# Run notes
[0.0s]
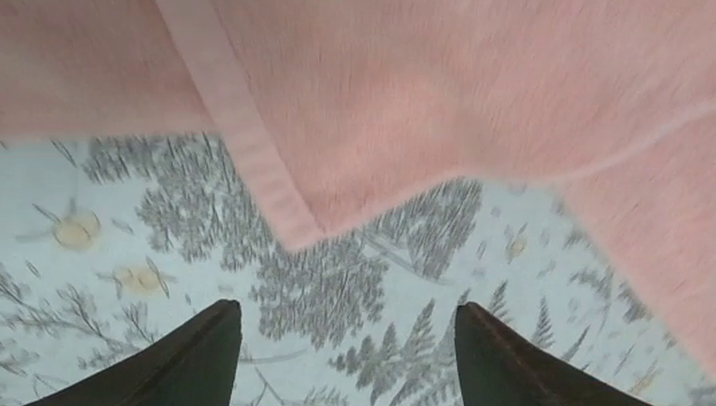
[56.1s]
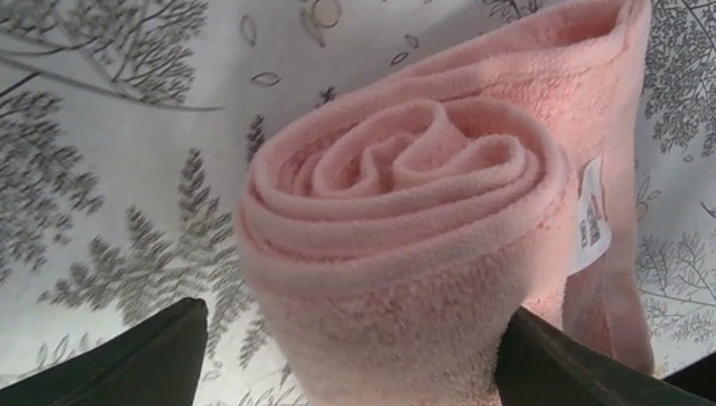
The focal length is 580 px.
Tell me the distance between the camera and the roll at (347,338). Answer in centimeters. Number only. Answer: 12.1
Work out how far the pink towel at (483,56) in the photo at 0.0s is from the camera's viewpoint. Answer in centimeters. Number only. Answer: 21.5
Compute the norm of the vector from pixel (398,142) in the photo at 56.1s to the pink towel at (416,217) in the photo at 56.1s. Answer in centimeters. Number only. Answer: 2.5
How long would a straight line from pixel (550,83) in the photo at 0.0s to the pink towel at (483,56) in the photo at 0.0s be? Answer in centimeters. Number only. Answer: 3.4
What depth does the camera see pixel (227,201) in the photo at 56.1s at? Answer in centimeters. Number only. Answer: 15.3
